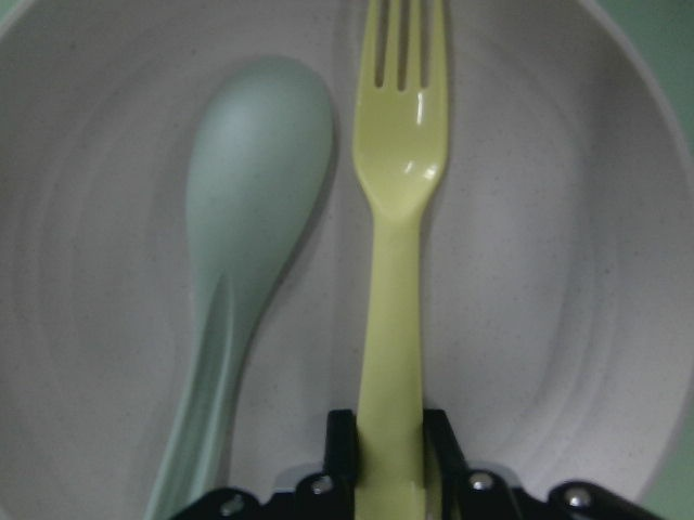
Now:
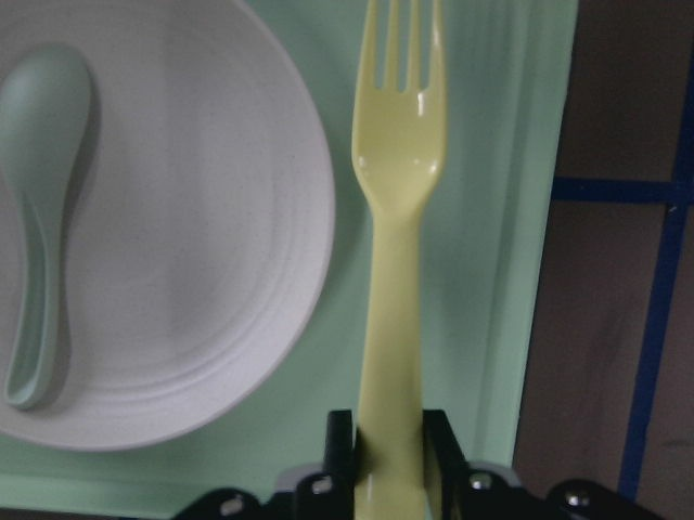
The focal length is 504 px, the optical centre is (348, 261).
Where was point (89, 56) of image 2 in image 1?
[342, 87]
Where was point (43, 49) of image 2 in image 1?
[280, 67]
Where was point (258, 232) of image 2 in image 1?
[528, 366]
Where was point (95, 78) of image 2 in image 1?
[344, 119]
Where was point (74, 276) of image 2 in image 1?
[252, 391]
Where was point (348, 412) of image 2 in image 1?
on the gripper
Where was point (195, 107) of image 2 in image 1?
[479, 181]
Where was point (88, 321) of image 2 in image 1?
[258, 454]
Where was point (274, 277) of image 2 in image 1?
[542, 434]
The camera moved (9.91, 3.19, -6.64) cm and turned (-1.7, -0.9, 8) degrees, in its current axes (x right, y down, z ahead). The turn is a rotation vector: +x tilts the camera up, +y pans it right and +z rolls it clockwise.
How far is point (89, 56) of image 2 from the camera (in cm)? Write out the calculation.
Match in image 1: (342, 87)
Lens distortion: small
Corrected for the turn = (342, 87) rotated by (1.7, 0.9, -8) degrees = (324, 72)
Shift in x = 324 − 89 = 235 px
Pixels from centre = 324 − 348 = -24 px
Depth = (focal length × move right − pixels from centre × move ahead) ÷ shift = (504 × 9.91 − (-24) × (-6.64)) ÷ 235 = (4994.64 − 159.36) ÷ 235 = 4835.28 ÷ 235 = 20.6 cm
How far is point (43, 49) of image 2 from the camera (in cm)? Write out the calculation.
Match in image 1: (280, 67)
Lens distortion: small
Corrected for the turn = (280, 67) rotated by (1.7, 0.9, -8) degrees = (260, 61)
Shift in x = 260 − 43 = 217 px
Pixels from centre = 260 − 348 = -88 px
Depth = (focal length × move right − pixels from centre × move ahead) ÷ shift = (504 × 9.91 − (-88) × (-6.64)) ÷ 217 = (4994.64 − 584.32) ÷ 217 = 4410.32 ÷ 217 = 20.3 cm
